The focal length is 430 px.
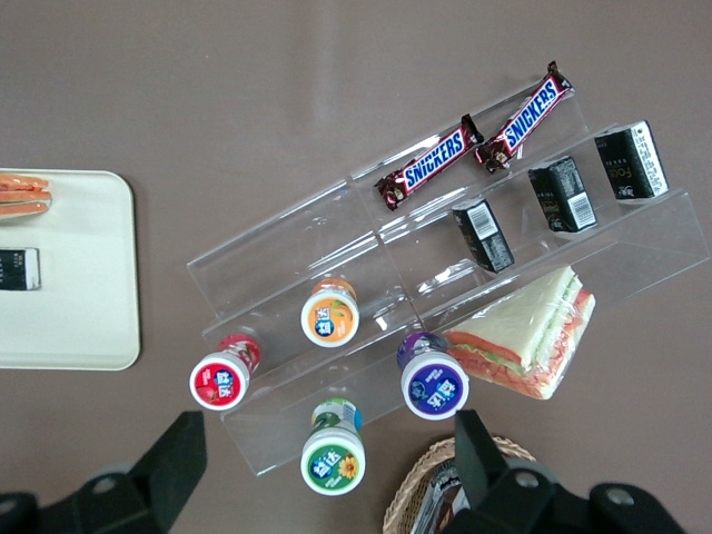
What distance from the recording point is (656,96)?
1.784 ft

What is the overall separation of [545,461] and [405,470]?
0.666ft

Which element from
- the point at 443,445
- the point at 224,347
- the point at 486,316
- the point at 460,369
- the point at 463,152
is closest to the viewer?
the point at 460,369

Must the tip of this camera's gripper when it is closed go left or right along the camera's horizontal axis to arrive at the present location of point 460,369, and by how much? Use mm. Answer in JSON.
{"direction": "right", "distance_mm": 91}

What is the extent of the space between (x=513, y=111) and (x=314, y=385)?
0.41 meters

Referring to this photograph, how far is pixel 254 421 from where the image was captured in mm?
445

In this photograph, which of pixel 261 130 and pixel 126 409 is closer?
pixel 261 130

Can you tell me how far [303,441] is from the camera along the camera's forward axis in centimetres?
45.1

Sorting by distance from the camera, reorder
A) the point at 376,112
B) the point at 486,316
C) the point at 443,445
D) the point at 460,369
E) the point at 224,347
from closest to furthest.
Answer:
1. the point at 460,369
2. the point at 486,316
3. the point at 224,347
4. the point at 376,112
5. the point at 443,445

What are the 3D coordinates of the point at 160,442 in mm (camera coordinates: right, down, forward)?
(-54, 48, 116)

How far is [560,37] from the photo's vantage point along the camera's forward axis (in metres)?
0.53

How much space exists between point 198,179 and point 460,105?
0.35 meters

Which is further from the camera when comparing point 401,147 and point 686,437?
point 686,437

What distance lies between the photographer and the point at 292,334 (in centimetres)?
58.4

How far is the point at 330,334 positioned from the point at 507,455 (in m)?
0.31

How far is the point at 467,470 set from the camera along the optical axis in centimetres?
11.9

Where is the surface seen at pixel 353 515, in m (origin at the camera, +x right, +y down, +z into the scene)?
(-0.011, 0.364, 0.625)

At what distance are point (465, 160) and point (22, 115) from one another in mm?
569

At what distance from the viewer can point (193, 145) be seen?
55.0 centimetres

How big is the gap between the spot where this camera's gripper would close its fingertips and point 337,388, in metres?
0.30

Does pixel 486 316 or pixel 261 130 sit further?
pixel 261 130

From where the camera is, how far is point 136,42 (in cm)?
53.1

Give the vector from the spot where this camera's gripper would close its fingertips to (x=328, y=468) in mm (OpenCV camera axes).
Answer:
(-18, 118, 208)

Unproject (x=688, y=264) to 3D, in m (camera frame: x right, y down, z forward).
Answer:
(0.378, -0.004, 0.491)

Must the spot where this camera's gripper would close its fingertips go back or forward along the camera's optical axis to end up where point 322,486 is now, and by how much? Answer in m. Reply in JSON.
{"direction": "forward", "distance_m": 0.211}

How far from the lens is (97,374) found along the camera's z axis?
0.59 meters

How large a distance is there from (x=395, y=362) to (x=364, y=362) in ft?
0.10
